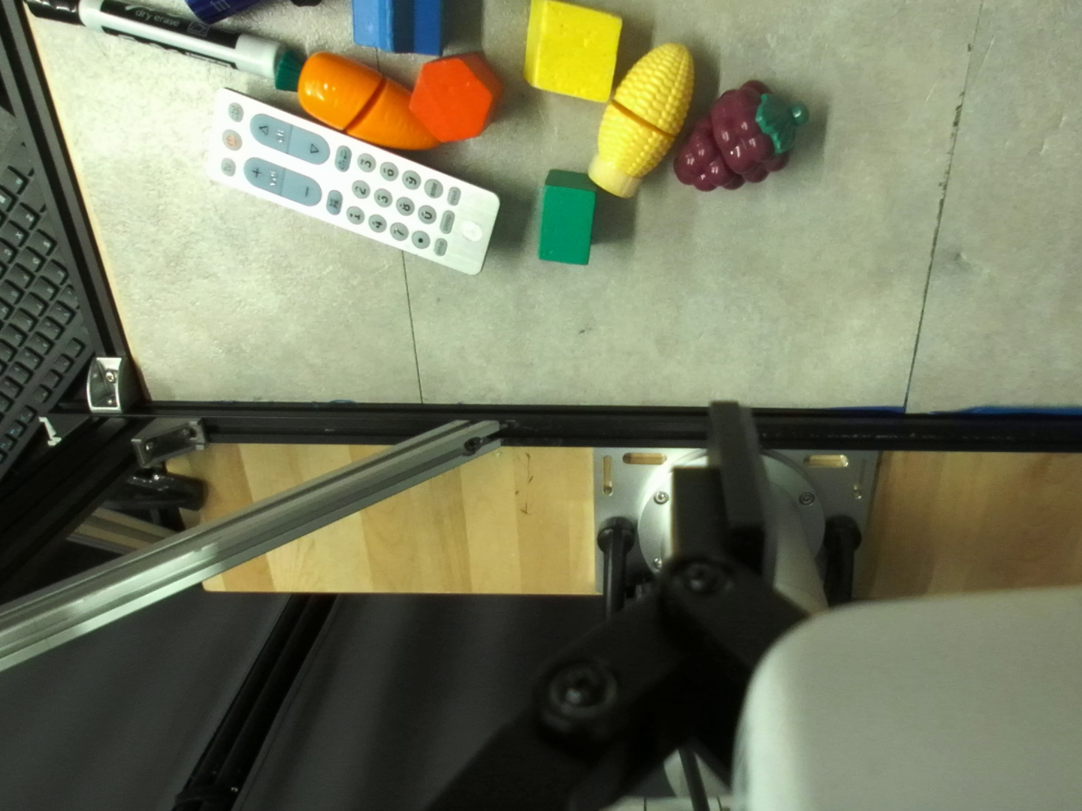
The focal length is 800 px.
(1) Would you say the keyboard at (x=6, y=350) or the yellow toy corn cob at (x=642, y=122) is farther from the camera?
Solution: The keyboard
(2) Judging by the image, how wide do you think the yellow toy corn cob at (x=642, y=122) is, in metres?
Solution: 0.036 metres
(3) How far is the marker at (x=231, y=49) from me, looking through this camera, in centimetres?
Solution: 39.6 centimetres
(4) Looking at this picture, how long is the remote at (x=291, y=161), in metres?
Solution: 0.148 metres
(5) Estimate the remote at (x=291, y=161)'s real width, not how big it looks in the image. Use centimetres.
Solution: 4.6 centimetres
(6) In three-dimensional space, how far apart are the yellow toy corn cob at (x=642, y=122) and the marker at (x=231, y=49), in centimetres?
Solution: 20.6 centimetres
